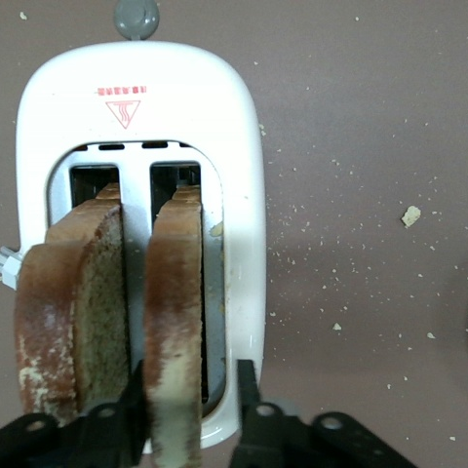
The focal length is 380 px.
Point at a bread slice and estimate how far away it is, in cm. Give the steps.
Pixel: (172, 368)
Edges: (144, 327), (201, 327)
Size in the image = 201 − 144 = 57 px
Actual size ≈ 1.8 cm
Depth = focal length × actual size ÷ size in the image = 380 × 1.8 ÷ 57 = 12.0 cm
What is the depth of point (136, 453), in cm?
12.8
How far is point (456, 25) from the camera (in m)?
0.319
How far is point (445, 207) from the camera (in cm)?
33.9
